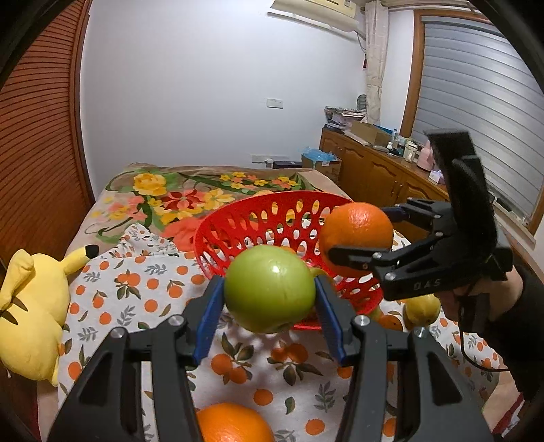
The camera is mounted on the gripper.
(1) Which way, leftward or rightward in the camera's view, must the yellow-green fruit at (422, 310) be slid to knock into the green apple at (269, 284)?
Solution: leftward
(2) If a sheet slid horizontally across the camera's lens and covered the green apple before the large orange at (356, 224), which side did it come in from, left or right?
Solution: left
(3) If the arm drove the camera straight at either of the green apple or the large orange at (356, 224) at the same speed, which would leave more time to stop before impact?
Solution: the large orange
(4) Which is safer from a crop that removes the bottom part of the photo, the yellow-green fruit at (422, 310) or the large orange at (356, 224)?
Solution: the large orange
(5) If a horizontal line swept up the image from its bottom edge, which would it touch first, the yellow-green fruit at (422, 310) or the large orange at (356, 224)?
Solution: the yellow-green fruit
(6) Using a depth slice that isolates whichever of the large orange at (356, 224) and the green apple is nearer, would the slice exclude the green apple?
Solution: no
